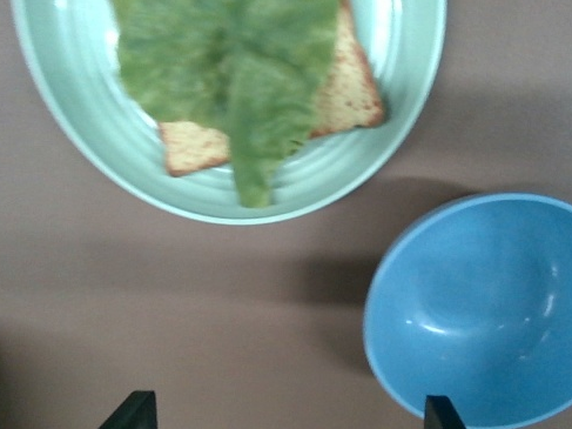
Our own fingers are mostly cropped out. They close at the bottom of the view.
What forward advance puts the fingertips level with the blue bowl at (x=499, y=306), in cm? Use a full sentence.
The gripper's remaining advance to be level with the blue bowl at (x=499, y=306) is 11.6 cm.
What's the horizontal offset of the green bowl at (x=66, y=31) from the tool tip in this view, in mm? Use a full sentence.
The left/right gap between the gripper fingers and the green bowl at (x=66, y=31) measures 115 mm to the left.
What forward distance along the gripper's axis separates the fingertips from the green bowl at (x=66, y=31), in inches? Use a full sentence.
Ignoring sideways offset, the green bowl at (x=66, y=31) is ahead of the fingertips along the gripper's axis by 2.9 in.
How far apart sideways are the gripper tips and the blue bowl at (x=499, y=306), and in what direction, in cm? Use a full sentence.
To be in line with the blue bowl at (x=499, y=306), the fingertips should slide 12.0 cm to the right.
